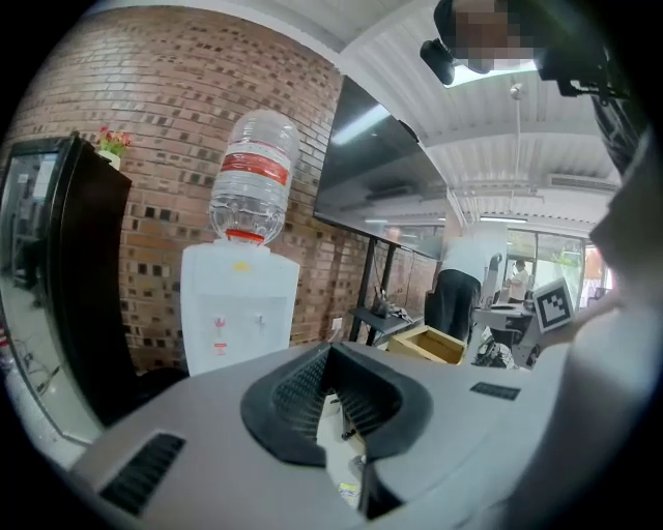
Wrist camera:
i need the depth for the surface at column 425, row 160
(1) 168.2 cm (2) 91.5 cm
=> 2
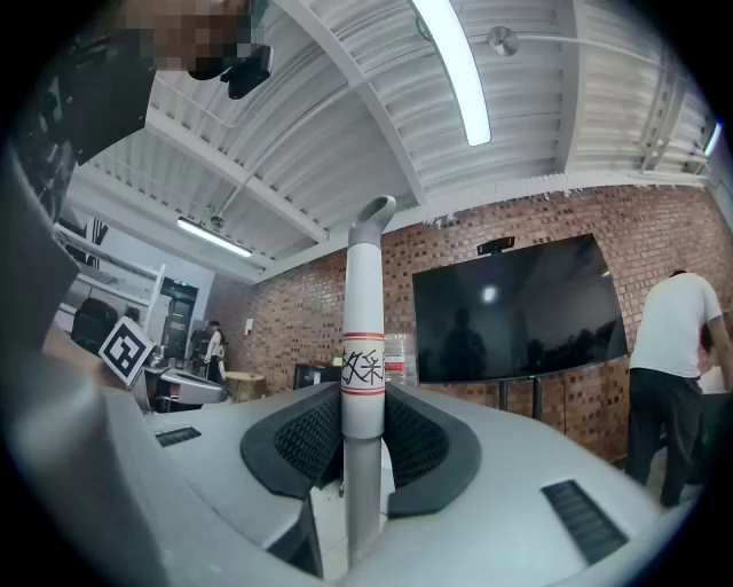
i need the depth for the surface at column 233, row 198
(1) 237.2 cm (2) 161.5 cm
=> 2
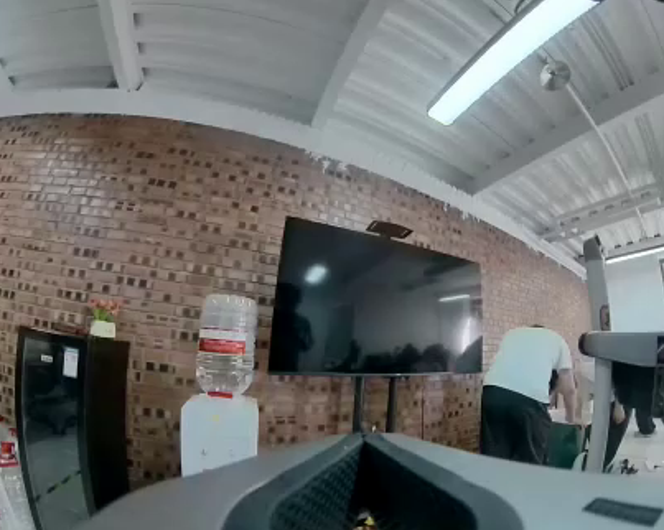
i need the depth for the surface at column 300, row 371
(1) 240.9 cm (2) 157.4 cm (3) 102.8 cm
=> 3
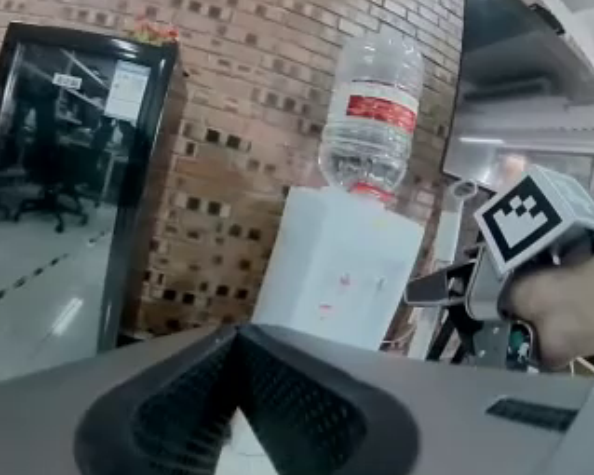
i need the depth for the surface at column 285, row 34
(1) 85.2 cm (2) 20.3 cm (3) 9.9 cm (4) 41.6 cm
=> 1
